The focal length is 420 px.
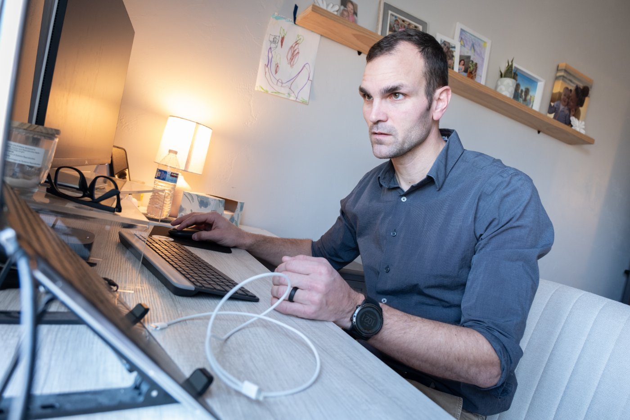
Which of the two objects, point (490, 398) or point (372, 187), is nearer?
point (490, 398)

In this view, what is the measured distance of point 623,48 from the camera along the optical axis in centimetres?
340

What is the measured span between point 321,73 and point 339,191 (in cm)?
60

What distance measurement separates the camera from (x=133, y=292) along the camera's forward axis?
60 centimetres

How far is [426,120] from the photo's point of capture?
119cm

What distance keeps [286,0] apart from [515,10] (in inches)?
65.0

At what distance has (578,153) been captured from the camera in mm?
3229

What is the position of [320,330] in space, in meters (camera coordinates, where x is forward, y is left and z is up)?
(0.65, -0.01, -0.18)

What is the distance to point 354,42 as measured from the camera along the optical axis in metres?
2.05

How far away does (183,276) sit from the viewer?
69 cm

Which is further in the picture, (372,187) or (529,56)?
(529,56)

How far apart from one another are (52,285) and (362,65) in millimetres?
2098

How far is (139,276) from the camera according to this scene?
690mm

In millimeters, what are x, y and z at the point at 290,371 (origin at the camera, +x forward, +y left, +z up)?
(474, 28, -180)

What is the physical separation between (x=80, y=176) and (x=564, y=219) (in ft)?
11.1

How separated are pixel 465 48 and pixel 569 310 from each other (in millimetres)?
1918

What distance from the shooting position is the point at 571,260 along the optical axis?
3.30m

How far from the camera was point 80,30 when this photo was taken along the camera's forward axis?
0.72 metres

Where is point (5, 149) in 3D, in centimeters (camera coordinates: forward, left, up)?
(27, 19, 4)

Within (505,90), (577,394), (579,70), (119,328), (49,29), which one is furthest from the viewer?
(579,70)

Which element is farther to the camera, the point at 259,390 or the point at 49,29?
the point at 49,29

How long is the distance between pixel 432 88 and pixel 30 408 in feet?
3.79

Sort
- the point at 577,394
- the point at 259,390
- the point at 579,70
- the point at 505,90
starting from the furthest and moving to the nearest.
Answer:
the point at 579,70, the point at 505,90, the point at 577,394, the point at 259,390
